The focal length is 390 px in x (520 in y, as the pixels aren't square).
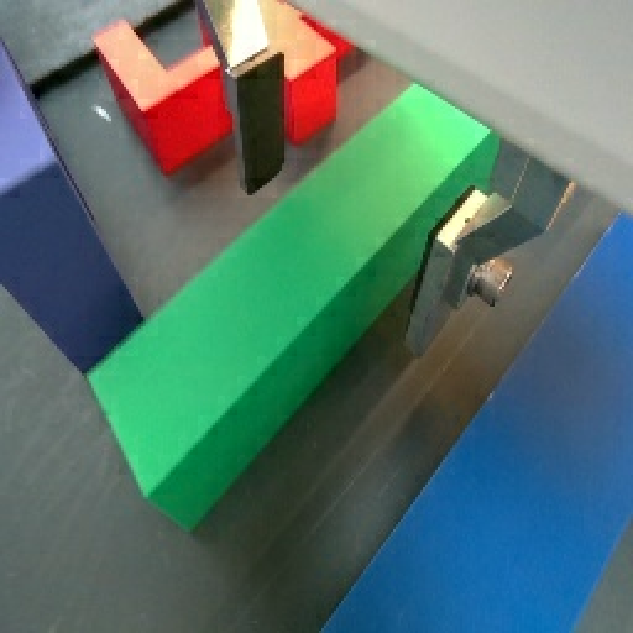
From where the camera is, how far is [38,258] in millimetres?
123

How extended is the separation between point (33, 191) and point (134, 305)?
2.07 inches

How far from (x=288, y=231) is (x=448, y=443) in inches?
3.19

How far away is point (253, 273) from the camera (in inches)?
5.08

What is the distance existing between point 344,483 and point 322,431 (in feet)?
0.053

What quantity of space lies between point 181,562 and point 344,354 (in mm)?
80

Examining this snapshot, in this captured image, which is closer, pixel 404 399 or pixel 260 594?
pixel 260 594

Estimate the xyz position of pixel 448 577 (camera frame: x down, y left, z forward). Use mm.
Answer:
(45, -32, 89)

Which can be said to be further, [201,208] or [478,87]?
[201,208]

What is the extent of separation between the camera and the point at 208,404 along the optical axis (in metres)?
0.111

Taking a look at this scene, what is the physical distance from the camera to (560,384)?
107mm

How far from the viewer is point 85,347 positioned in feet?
0.500

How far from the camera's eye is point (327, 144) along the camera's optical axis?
0.687 feet

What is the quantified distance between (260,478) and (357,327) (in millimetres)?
56

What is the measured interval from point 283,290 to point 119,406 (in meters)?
0.055

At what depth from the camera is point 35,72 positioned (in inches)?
9.32

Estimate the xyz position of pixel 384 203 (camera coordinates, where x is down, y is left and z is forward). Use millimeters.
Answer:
(-31, -27, 139)

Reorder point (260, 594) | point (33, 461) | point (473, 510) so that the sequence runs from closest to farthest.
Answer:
1. point (473, 510)
2. point (260, 594)
3. point (33, 461)

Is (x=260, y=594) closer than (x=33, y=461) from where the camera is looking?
Yes

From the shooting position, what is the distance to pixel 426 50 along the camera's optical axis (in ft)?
0.208

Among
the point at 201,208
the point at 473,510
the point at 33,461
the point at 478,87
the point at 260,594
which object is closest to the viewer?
the point at 478,87

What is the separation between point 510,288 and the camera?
166 millimetres

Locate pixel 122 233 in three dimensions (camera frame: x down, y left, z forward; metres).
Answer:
(-0.032, 0.092, 0.189)
